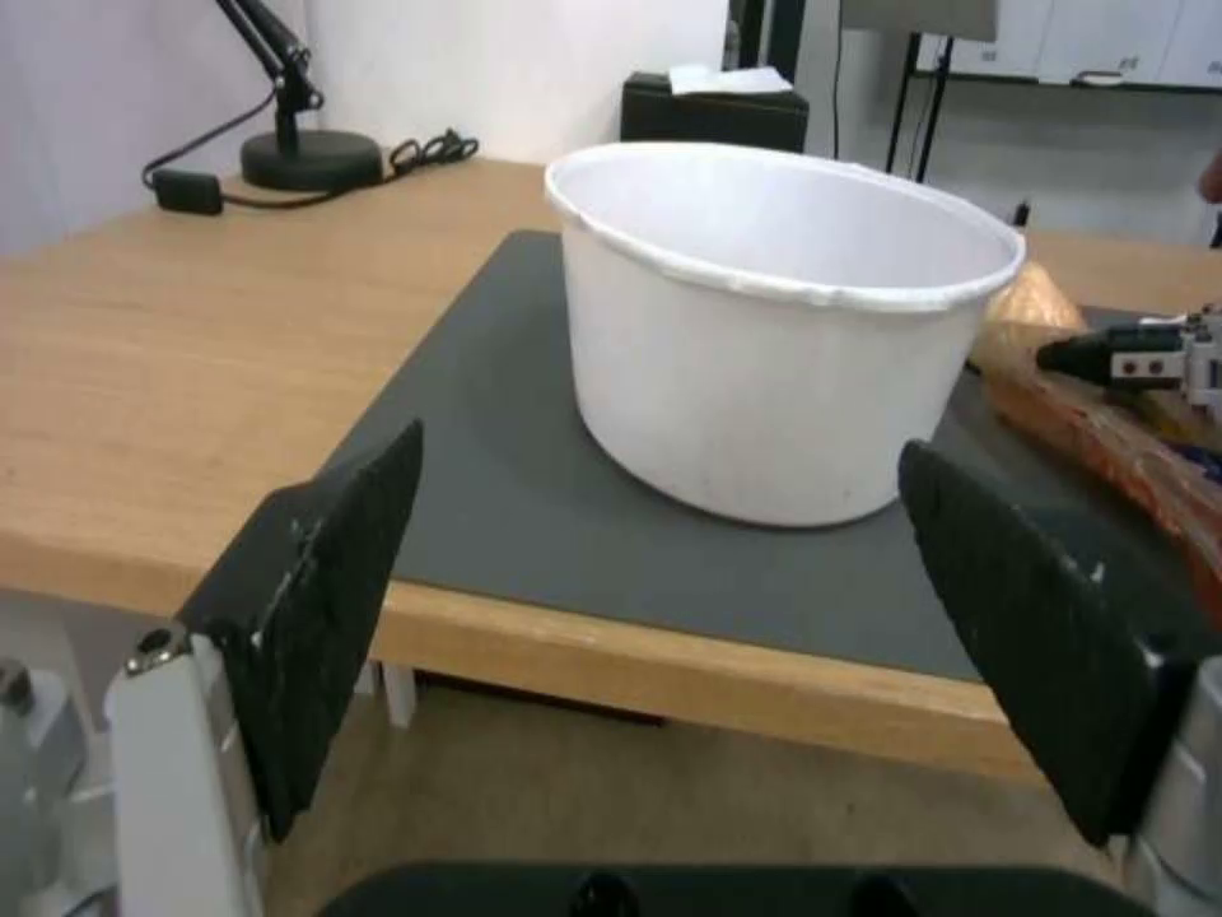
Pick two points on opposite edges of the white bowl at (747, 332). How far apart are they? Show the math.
Actual size ≈ 17.3 cm
Edges: (568, 300), (959, 371)
Size in pixels = √((959 - 568)² + (371 - 300)²) = 397 px
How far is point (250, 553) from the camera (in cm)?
8.7
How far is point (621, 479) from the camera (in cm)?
30.2
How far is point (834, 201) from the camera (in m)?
0.392
